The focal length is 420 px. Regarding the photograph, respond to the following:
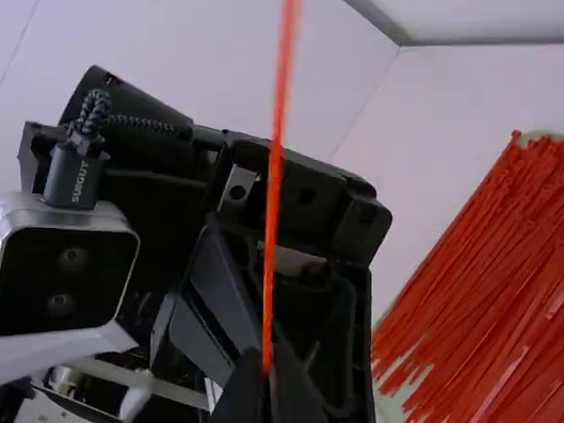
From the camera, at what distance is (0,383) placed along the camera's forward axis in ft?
0.965

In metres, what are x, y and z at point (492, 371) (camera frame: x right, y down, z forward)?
(0.204, 0.156, 0.411)

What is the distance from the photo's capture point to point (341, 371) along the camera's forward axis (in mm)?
121

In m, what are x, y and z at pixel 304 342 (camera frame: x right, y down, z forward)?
(0.008, 0.046, 0.147)

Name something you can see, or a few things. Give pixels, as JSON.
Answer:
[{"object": "strap", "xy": [274, 190]}]

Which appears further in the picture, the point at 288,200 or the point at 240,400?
the point at 288,200

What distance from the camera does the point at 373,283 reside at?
0.614 metres

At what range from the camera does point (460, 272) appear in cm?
49.4

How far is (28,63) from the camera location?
69.2cm

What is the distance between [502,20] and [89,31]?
0.652 m

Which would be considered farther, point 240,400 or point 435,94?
point 435,94

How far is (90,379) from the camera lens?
6.020 ft

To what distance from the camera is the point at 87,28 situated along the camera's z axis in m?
0.699

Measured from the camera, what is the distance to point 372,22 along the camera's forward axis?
32.83 inches

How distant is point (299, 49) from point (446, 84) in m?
0.284

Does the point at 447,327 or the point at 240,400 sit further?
the point at 447,327

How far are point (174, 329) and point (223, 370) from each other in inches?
1.28

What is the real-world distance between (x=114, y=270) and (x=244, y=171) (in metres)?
0.056
